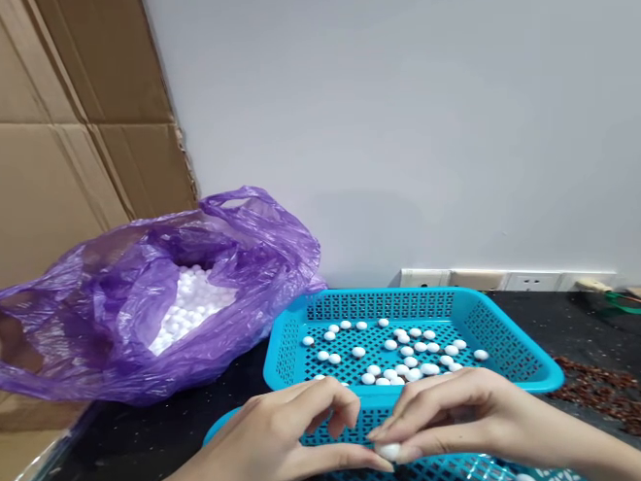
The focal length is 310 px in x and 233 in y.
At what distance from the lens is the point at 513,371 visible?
1.060ft

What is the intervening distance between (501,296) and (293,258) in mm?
391

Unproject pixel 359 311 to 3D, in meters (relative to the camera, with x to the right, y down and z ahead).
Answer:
(0.057, 0.138, 0.444)

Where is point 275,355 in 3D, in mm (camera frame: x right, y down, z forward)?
(-48, 161, 310)

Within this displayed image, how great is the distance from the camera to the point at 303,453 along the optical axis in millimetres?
168

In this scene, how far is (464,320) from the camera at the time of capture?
42.5 cm

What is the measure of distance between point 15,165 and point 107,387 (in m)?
0.360

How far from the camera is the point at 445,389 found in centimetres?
17.9

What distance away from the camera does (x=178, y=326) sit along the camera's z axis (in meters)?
0.394

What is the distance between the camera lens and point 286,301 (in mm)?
321

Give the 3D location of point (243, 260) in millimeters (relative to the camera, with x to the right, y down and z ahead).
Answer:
(-114, 41, 461)

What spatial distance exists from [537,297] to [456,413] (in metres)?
0.456

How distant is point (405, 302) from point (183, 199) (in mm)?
384

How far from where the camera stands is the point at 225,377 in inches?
13.55

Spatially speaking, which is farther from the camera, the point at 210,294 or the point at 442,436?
the point at 210,294

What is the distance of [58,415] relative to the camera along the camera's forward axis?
29.4 centimetres

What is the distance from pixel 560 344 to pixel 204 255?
544mm

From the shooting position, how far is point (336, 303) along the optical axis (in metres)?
0.443

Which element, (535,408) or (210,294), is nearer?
(535,408)

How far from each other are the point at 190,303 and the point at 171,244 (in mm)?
122
